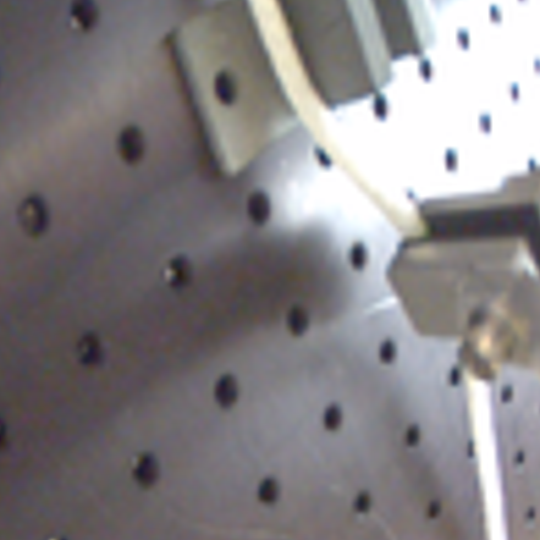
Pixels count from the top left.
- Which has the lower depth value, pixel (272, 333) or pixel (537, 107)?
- Pixel (272, 333).
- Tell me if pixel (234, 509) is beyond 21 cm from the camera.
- Nope.
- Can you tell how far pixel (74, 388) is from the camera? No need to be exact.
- 12 cm.
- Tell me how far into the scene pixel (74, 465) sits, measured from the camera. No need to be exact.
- 12 cm.
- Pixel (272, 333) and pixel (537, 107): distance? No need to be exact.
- 15 cm.
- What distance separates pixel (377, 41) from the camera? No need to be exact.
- 13 cm.
